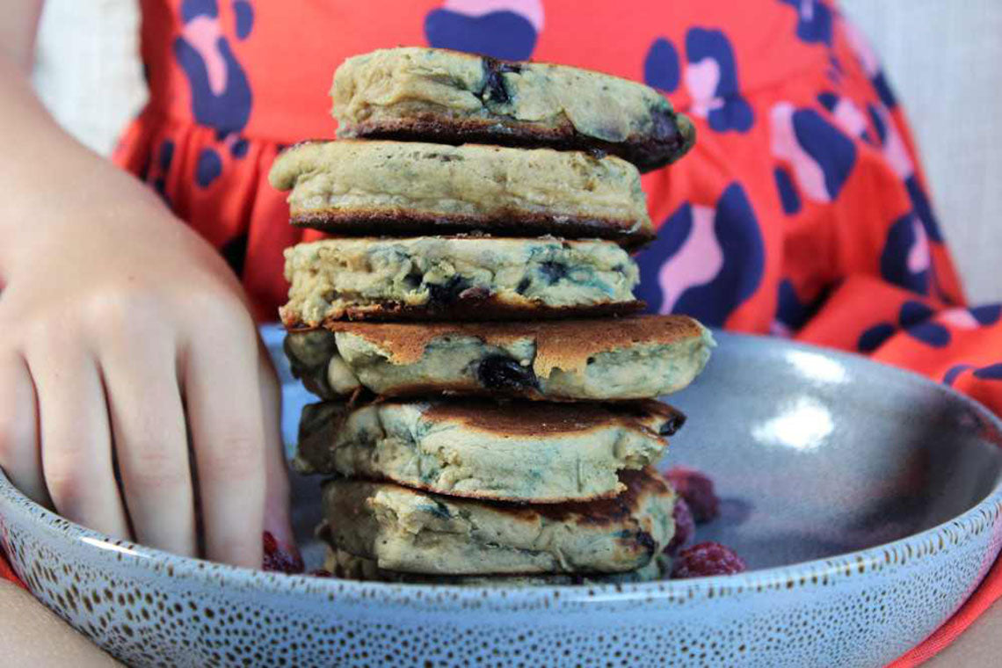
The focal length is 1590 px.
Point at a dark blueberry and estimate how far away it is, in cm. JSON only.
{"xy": [505, 374], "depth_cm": 30.3}
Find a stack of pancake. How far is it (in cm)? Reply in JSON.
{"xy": [483, 321], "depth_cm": 31.0}
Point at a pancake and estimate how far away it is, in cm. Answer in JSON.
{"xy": [504, 358], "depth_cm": 30.3}
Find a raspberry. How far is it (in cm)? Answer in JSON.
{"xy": [707, 561], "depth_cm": 34.0}
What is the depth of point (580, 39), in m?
0.433
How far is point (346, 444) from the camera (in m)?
0.325
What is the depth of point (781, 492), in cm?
39.0
